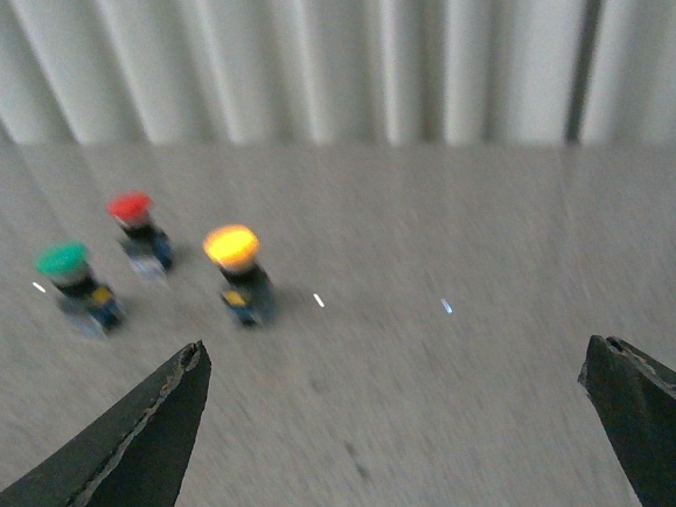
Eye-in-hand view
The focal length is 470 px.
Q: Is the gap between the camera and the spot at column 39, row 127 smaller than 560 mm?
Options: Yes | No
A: No
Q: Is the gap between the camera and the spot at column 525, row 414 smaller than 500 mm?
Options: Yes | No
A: Yes
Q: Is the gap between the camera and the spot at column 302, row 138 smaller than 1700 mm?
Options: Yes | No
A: Yes
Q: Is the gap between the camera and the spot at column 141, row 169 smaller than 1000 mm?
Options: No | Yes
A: Yes
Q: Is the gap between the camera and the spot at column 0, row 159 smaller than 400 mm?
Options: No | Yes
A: No
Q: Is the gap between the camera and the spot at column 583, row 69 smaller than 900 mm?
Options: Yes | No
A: Yes
